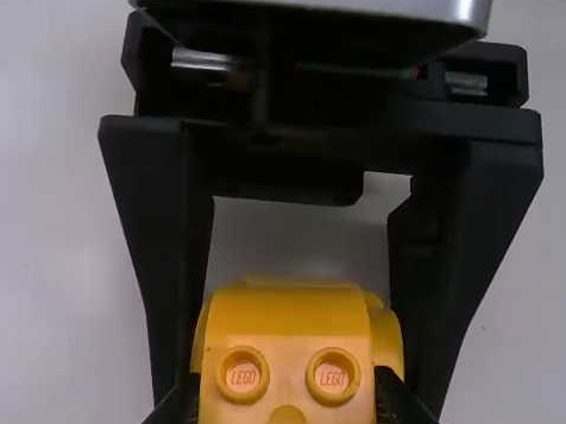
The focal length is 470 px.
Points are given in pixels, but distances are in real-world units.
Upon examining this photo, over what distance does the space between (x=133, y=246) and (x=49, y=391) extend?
7.1 cm

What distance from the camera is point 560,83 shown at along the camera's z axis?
24.3 cm

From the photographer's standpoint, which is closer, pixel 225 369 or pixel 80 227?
pixel 225 369

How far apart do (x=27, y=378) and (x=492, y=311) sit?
15.7 cm

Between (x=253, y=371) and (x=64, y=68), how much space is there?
21.4 centimetres

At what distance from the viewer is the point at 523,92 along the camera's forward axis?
0.113m

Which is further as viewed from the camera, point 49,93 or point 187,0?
point 49,93

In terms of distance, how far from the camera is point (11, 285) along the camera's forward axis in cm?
16.4

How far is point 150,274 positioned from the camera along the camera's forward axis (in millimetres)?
107

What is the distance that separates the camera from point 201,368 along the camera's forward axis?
9.2cm

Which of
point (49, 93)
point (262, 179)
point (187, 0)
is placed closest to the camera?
point (187, 0)

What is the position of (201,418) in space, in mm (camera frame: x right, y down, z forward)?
(-14, 36, 80)

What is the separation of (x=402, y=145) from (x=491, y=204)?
0.025 metres

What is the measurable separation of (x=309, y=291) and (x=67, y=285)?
10.6cm

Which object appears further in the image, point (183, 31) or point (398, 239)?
point (398, 239)

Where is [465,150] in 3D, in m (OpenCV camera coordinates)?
(0.042, -0.014, 0.107)

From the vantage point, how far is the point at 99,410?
13.9 cm

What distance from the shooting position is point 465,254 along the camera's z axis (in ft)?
0.353

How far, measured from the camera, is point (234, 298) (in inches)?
3.76

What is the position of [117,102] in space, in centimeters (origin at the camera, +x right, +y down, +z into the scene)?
(-7.9, -5.2, 22.4)

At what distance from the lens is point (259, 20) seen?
70mm

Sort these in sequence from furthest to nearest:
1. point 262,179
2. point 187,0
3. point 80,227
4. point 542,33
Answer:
point 542,33
point 80,227
point 262,179
point 187,0

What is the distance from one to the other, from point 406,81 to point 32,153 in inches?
6.55
